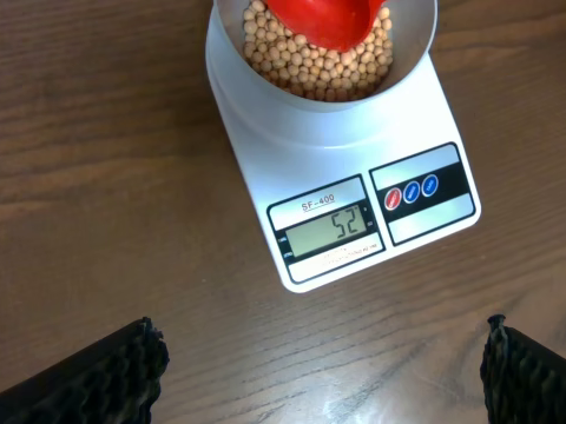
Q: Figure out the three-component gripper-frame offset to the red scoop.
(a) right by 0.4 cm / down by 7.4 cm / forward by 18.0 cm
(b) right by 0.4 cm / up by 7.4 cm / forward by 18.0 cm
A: b
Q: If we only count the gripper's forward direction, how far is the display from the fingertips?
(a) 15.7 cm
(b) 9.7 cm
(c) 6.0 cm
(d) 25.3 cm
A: a
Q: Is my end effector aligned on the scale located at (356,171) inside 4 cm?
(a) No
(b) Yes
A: b
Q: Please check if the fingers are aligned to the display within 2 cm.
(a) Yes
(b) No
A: b
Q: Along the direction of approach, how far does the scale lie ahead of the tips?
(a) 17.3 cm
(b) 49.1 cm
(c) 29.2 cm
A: a
